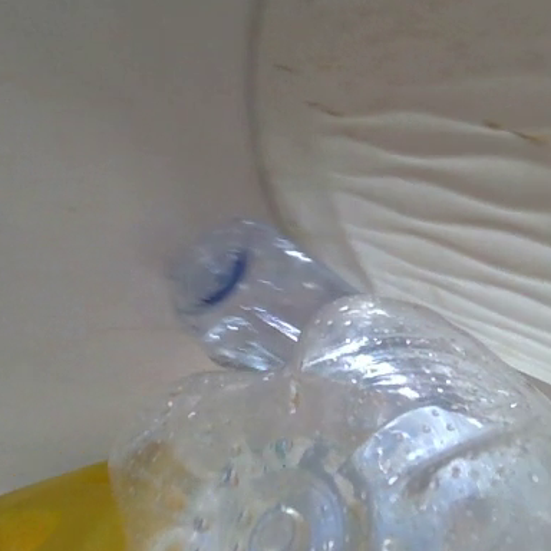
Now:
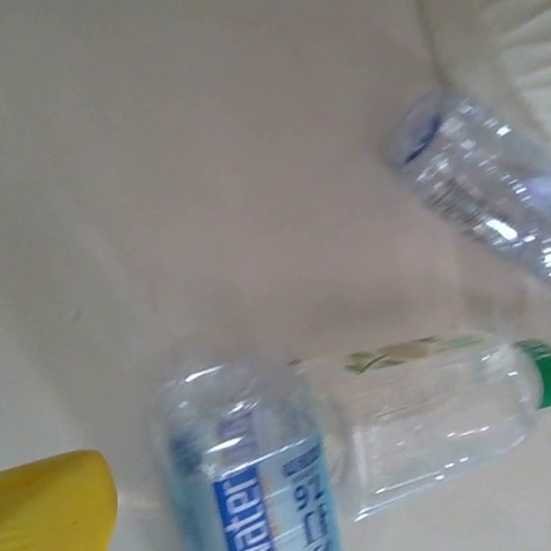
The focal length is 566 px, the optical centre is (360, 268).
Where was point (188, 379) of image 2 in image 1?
out of view
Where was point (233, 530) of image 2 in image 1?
out of view
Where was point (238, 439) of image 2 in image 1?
out of view
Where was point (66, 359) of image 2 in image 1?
out of view
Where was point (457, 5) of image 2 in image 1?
[293, 113]
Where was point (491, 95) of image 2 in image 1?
[316, 223]
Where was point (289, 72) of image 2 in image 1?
[44, 157]
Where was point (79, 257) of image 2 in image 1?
out of view
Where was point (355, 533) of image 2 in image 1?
out of view
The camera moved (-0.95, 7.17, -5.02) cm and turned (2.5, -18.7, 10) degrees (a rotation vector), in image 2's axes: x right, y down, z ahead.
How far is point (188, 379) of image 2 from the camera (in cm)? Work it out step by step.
In image 1: out of view, so can't triangulate
Depth ~ 23.5 cm
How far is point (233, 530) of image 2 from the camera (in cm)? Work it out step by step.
In image 1: out of view, so can't triangulate
Depth ~ 19.0 cm
